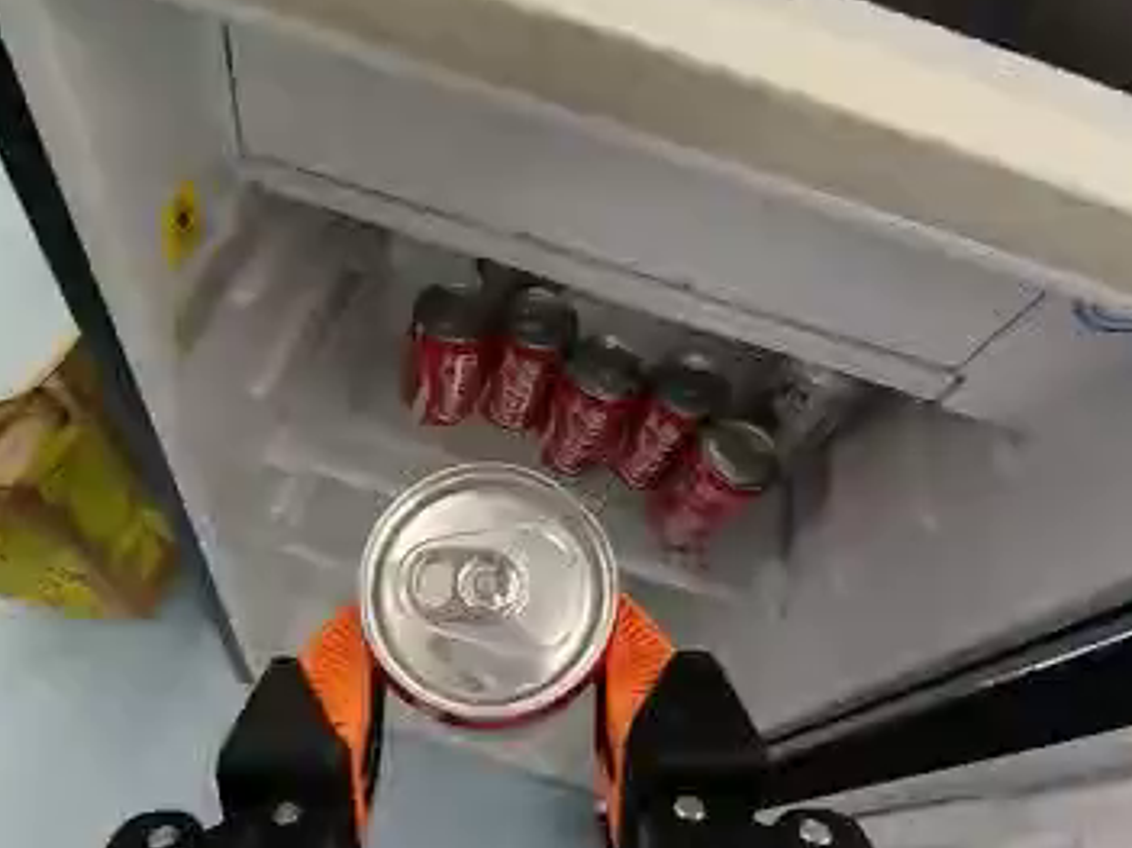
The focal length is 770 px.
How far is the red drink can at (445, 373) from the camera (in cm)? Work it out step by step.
Physical size ≈ 9.6 cm
Endpoints: (445, 288), (445, 424)
Apparent size = 424 − 288 = 136 px
Distance from the camera = focal length × physical size ÷ apparent size = 770 × 9.6 ÷ 136 = 54.4 cm
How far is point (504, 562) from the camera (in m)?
0.175
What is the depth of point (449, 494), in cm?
17.9
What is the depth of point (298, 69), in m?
0.292
